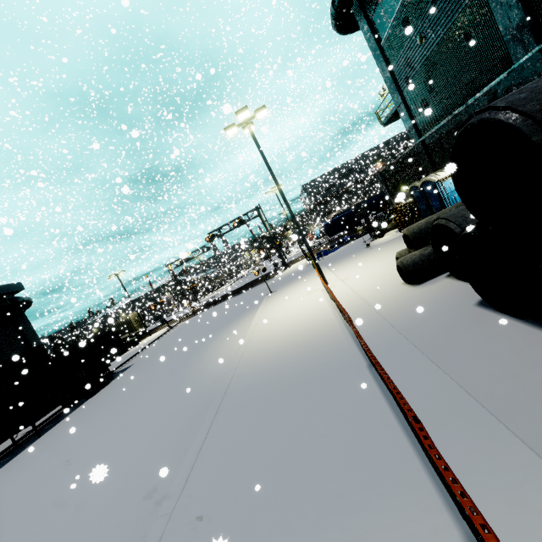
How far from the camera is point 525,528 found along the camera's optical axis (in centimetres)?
233

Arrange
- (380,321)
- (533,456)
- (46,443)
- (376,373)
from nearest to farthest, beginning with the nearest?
(533,456), (376,373), (380,321), (46,443)

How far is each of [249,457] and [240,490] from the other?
2.04ft

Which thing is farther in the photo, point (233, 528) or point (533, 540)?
point (233, 528)

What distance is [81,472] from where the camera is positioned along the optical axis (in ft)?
26.8

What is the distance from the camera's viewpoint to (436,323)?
20.7 feet

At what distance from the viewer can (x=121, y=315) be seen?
73688 millimetres

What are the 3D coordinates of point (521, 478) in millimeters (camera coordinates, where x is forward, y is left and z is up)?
(2658, -2455, -2039)

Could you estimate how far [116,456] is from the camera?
813 centimetres

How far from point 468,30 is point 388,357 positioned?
1316 centimetres

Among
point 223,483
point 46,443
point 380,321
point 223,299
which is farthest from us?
point 223,299

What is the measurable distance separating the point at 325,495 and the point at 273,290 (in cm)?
1949

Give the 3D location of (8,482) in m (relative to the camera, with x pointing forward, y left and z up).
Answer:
(10.54, 10.23, -8.22)

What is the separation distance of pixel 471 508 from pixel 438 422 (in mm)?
2062

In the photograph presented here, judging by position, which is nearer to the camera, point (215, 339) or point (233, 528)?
point (233, 528)

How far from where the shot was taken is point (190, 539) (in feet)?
12.6

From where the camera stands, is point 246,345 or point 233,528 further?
point 246,345

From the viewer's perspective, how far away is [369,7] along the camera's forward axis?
15.3 meters

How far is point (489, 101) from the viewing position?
11031 millimetres

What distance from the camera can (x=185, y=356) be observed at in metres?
16.5

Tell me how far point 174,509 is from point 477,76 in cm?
1686

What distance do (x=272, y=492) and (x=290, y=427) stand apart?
1247 mm

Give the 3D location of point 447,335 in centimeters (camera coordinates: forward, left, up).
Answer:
(568, -370, -136)
